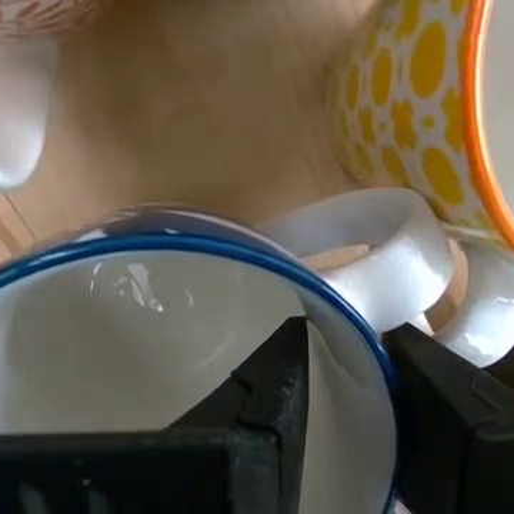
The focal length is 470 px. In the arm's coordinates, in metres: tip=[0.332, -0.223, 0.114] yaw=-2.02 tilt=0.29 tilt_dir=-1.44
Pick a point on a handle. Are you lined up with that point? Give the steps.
Handle: at (390, 264)
Spot straight below the gripper: (350, 338)
Error right in the picture ≈ 0.005 m
Error up in the picture ≈ 0.020 m
Picture right, in the arm's axes = (cos(yaw), sin(yaw)) = (cos(-2.02), sin(-2.02)) = (-0.434, -0.901)
Picture up, in the arm's axes = (-sin(yaw), cos(yaw)) = (0.901, -0.434)
Move = error right × picture right + error up × picture up = 0.005 × (-0.434, -0.901) + 0.020 × (0.901, -0.434) = (0.016, -0.013) m
Goal = tip + move = (0.332, -0.223) + (0.016, -0.013) = (0.348, -0.236) m
Distance to move = √(0.016² + (-0.013)²) = 0.021 m
Lined up (within 0.02 m)? 0.021 ≥ 0.02, so no
